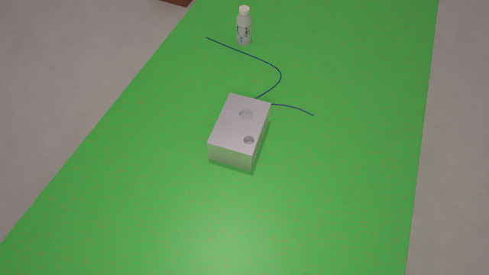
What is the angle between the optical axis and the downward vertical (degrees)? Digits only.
34

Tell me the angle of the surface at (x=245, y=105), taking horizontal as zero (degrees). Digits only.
1

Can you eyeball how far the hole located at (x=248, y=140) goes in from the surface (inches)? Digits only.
0.7

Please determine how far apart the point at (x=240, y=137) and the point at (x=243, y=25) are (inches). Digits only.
15.1

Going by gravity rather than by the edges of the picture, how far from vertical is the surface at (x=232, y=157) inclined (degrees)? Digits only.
0

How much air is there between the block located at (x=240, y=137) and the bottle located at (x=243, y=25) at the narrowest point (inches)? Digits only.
10.0

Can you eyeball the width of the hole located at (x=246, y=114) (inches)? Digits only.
1.3

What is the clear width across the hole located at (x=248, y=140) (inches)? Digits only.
0.9

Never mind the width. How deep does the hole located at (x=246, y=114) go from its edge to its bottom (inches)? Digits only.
0.5

